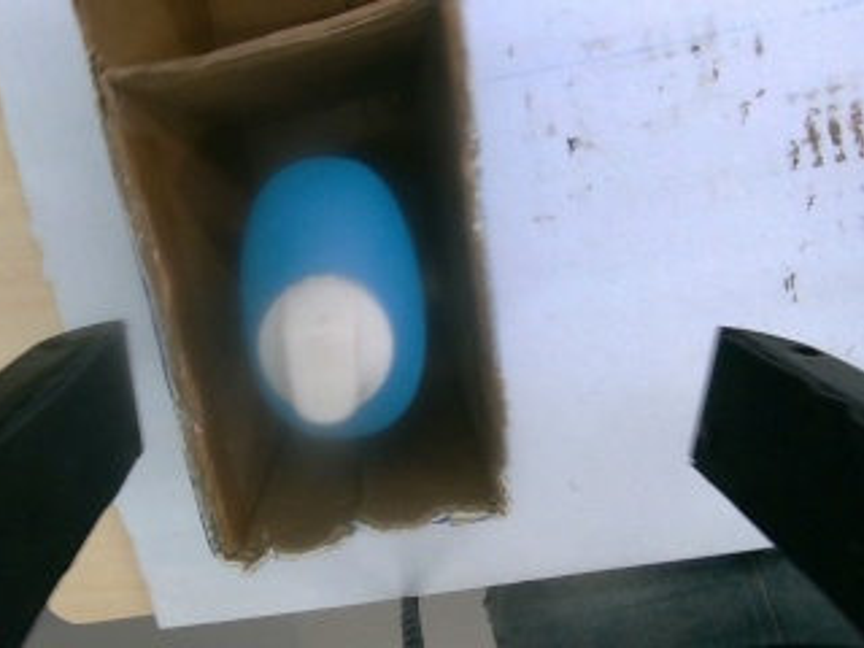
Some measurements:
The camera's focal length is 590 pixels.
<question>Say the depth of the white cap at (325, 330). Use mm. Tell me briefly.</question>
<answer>Looking through the camera, the white cap at (325, 330) is about 134mm away.</answer>
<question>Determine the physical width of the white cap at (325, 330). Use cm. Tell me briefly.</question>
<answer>A grasp on the white cap at (325, 330) requires a jaw opening of about 3cm.</answer>
